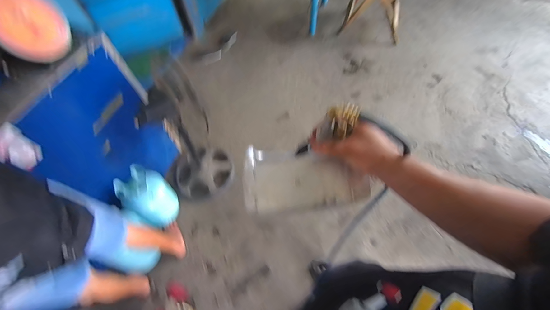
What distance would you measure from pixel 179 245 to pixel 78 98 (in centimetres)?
87.3

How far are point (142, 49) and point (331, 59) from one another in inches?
71.02

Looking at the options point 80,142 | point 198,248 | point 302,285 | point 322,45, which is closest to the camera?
point 80,142

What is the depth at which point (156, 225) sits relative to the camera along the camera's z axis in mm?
1405

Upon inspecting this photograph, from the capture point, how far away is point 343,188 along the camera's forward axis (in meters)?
0.454

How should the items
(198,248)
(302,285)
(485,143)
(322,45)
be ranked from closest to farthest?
(302,285), (198,248), (485,143), (322,45)

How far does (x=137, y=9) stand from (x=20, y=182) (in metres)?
2.014

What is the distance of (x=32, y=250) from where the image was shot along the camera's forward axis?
0.629m

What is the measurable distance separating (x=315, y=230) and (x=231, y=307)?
62.8 centimetres

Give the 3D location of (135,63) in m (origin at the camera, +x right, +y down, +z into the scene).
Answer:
(-1.327, -0.865, 2.318)

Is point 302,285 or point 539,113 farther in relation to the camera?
point 539,113

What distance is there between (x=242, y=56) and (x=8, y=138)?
202.5cm

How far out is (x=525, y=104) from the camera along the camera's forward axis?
2.047 metres

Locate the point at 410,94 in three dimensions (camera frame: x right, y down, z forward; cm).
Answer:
(113.7, -50.3, 205.6)

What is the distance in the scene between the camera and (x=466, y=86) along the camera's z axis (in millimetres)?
2136

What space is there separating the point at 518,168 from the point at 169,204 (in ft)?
7.765

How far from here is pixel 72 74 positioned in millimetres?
976

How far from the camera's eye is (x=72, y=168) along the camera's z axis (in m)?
1.062

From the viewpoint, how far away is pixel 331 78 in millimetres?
2122

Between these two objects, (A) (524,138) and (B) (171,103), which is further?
(A) (524,138)

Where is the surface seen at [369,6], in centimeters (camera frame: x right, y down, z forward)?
(85.3, -134.4, 221.4)

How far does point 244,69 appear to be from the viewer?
2554 mm
